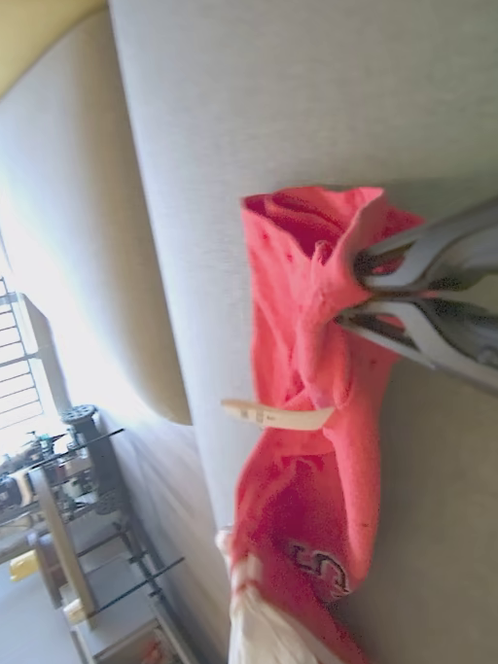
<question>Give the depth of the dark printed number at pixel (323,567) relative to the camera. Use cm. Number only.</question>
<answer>27.1</answer>
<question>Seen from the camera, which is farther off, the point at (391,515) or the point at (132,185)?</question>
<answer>point at (132,185)</answer>
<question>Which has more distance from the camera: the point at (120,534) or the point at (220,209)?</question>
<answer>point at (120,534)</answer>
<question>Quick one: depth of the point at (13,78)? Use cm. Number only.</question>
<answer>98.4</answer>
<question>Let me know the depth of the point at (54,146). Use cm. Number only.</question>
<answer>71.7</answer>
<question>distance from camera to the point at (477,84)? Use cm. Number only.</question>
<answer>14.7</answer>
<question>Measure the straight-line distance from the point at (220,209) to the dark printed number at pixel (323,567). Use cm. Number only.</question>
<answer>21.7</answer>
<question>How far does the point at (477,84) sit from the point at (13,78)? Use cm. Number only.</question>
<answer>109.1</answer>
